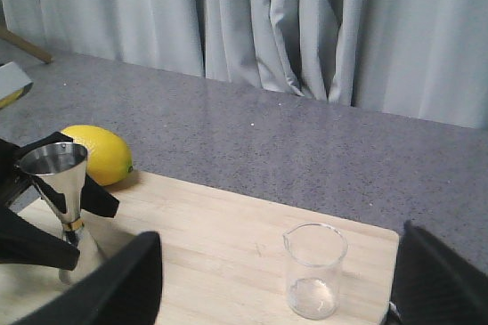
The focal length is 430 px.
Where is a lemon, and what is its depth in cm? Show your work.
Location: (109, 159)
Opposite edges: (86, 125), (120, 179)
Apparent size = √((120 − 86)² + (179 − 125)²) = 64 px
Actual size ≈ 6.8 cm
Depth = focal length × actual size / apparent size = 430 × 6.8 / 64 = 45.7 cm
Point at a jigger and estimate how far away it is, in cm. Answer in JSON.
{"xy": [56, 166], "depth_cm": 34.0}
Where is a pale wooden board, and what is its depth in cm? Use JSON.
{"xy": [224, 312], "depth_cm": 34.8}
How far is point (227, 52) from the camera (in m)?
0.774
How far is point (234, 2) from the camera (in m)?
0.725
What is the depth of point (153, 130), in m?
0.641
